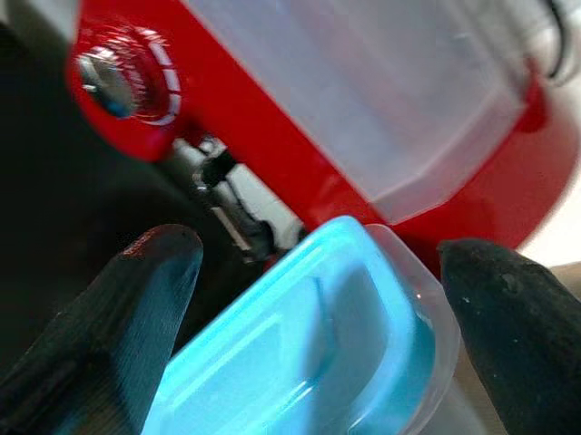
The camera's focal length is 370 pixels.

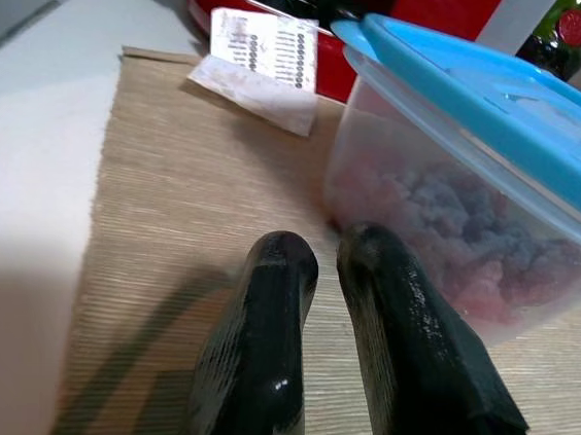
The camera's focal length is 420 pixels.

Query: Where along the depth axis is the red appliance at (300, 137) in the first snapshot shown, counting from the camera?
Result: Approximately 209 millimeters.
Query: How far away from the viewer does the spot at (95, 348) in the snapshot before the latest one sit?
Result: About 58 millimeters.
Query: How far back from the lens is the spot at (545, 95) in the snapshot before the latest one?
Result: The depth is 253 millimeters.
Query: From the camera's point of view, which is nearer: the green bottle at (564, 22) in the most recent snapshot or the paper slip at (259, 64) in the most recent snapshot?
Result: The paper slip is closer to the camera.
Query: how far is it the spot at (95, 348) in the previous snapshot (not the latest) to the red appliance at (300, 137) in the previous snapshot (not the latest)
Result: Roughly 168 millimeters.
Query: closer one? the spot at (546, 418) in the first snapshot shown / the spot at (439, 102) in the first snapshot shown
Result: The spot at (546, 418) in the first snapshot shown, it seems.
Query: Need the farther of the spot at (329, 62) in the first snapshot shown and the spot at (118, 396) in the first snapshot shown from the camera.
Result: The spot at (329, 62) in the first snapshot shown.
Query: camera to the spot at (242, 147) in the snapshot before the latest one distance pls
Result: I'd say 233 millimeters.
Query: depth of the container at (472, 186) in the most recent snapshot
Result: Maybe 147 millimeters.
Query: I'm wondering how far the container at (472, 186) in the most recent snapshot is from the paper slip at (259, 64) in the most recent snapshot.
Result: About 183 millimeters.
